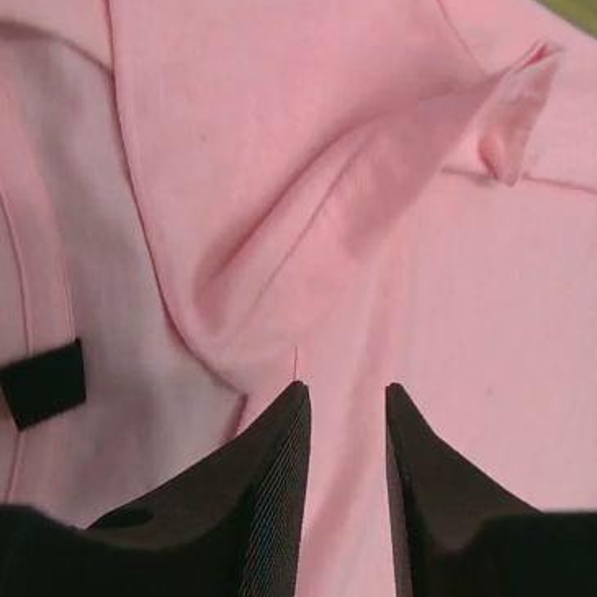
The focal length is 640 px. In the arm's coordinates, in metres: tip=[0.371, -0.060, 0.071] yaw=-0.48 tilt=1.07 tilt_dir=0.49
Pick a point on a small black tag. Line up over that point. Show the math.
Small black tag: at (44, 385)
Where the gripper would land: (223, 363)
Error right in the picture: about -0.049 m
Error up in the picture: about 0.001 m
Picture right, in the arm's axes = (cos(yaw), sin(yaw)) = (cos(-0.48), sin(-0.48)) = (0.887, -0.462)
Picture up, in the arm's axes = (-sin(yaw), cos(yaw)) = (0.462, 0.887)
Move = error right * picture right + error up * picture up = -0.049 * (0.887, -0.462) + 0.001 * (0.462, 0.887) = (-0.043, 0.024) m
New position = tip + move = (0.371, -0.060) + (-0.043, 0.024) = (0.328, -0.036) m
Distance to move = sqrt((-0.043)^2 + 0.024^2) = 0.049 m
Lined up before moving (within 0.02 m)? 0.049 >= 0.02, so no
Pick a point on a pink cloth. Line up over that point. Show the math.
Pink cloth: at (252, 152)
Where the gripper would land: (223, 363)
Error right in the picture: about 0.014 m
Error up in the picture: about 0.062 m
Picture right, in the arm's axes = (cos(yaw), sin(yaw)) = (cos(-0.48), sin(-0.48)) = (0.887, -0.462)
Picture up, in the arm's axes = (-sin(yaw), cos(yaw)) = (0.462, 0.887)
Move = error right * picture right + error up * picture up = 0.014 * (0.887, -0.462) + 0.062 * (0.462, 0.887) = (0.041, 0.049) m
New position = tip + move = (0.371, -0.060) + (0.041, 0.049) = (0.412, -0.011) m
Distance to move = sqrt(0.041^2 + 0.049^2) = 0.064 m
Lined up before moving (within 0.02 m)? 0.064 >= 0.02, so no
